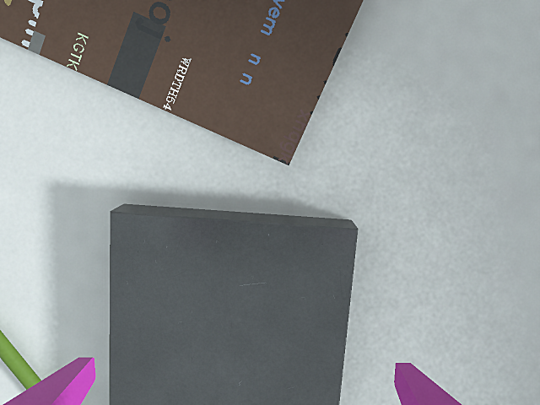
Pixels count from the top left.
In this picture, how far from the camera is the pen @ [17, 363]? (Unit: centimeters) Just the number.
24.5
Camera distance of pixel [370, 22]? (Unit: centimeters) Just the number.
21.7
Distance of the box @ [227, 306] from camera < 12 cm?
no
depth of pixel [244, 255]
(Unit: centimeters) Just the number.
21.7
